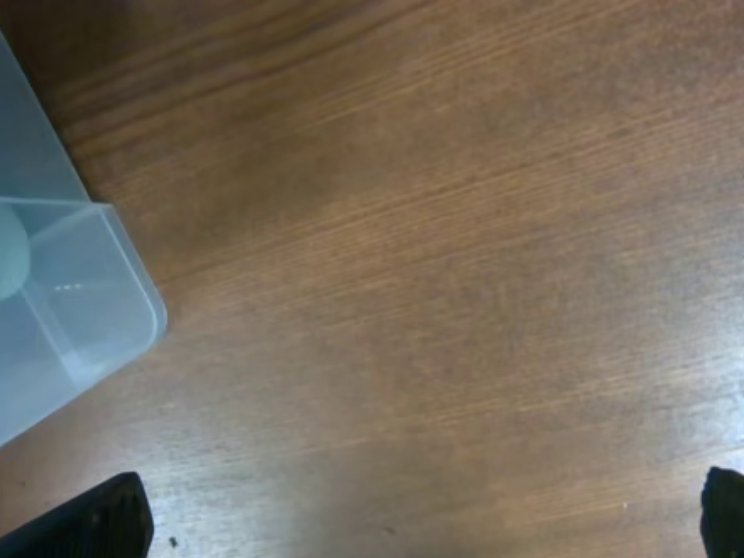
what's the side-to-side gap from the fingers to the container at (x=21, y=310)
[a] left: 22 cm [b] right: 22 cm
a
